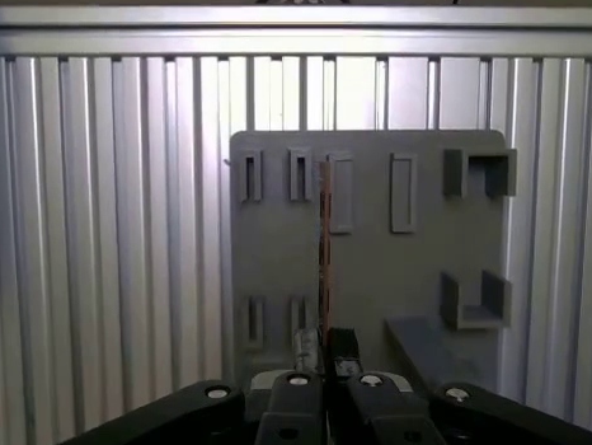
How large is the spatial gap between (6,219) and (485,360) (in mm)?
386

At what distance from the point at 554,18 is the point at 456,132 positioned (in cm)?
11.2

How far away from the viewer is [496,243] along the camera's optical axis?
38.7 cm

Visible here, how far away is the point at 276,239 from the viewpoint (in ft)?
1.241

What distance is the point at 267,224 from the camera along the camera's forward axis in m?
0.376

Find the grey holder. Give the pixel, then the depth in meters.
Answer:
(385,267), 0.385 meters

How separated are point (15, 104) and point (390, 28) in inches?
11.20

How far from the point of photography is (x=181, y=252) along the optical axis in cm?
38.4

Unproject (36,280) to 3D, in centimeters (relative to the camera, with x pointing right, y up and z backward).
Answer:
(-20.0, -4.5, -38.1)

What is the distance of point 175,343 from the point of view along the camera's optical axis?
1.295 feet

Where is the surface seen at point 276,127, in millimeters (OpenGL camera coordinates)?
(-15, 71, -374)

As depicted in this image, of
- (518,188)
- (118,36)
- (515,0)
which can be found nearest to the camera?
(118,36)

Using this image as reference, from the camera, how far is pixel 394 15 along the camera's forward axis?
1.203 feet

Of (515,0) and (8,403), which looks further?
(515,0)

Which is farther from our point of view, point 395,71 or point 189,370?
point 189,370

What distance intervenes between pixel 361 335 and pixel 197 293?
5.14 inches

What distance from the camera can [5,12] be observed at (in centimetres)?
35.4

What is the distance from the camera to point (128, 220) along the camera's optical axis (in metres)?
0.379

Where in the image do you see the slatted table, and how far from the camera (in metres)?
(106, 218), 0.377 metres
